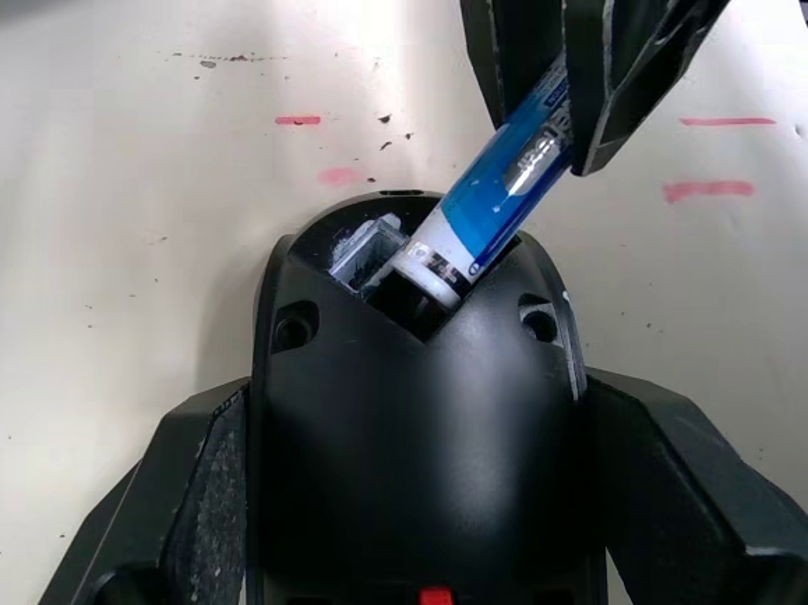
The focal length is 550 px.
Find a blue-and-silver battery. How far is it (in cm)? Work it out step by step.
Location: (483, 209)
Opposite edges: (476, 160), (532, 206)
Span in the image = √((532 - 476)² + (206 - 160)²) = 72 px
Actual span ≈ 1.2 cm
Distance = focal length · actual span / span in the image = 550 · 1.2 / 72 = 9.2 cm
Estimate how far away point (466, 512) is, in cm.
8.2
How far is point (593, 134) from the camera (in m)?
0.082
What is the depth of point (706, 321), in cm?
11.4
